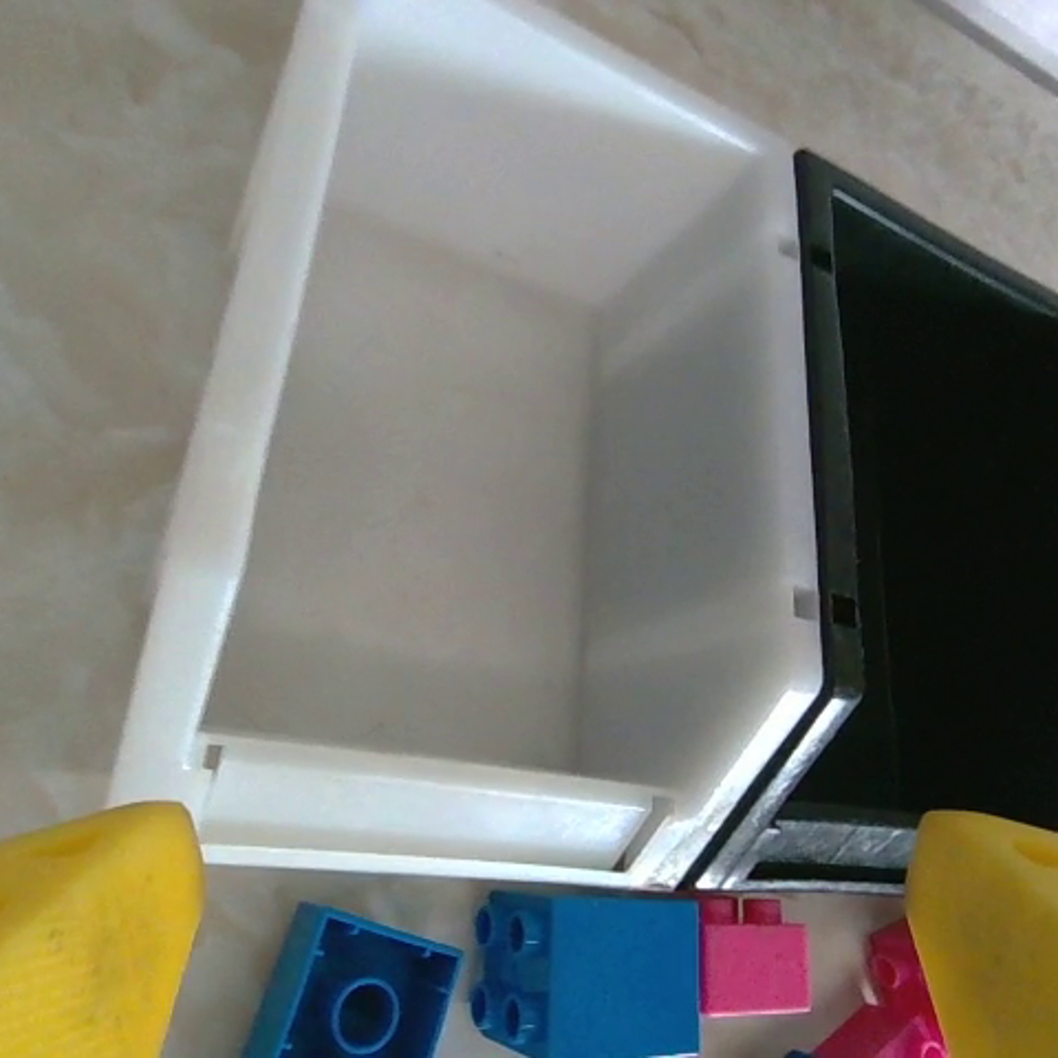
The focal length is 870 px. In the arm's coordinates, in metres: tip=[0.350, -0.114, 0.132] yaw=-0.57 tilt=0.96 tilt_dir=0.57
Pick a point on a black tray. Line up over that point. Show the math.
Black tray: pixel (981, 552)
Spot straight below the gripper: (333, 863)
Gap right in the picture ≈ 0.195 m
Gap up in the picture ≈ 0.096 m
Picture right, in the arm's axes = (cos(yaw), sin(yaw)) = (cos(-0.57), sin(-0.57)) = (0.842, -0.540)
Picture up, in the arm's axes = (-sin(yaw), cos(yaw)) = (0.540, 0.842)
Move = gap right × picture right + gap up × picture up = 0.195 × (0.842, -0.540) + 0.096 × (0.540, 0.842) = (0.216, -0.024) m
Target = tip + move = (0.350, -0.114) + (0.216, -0.024) = (0.566, -0.138) m
Distance to move = √(0.216² + (-0.024)²) = 0.217 m
Already lined up (within 0.02 m)? 0.217 ≥ 0.02, so no
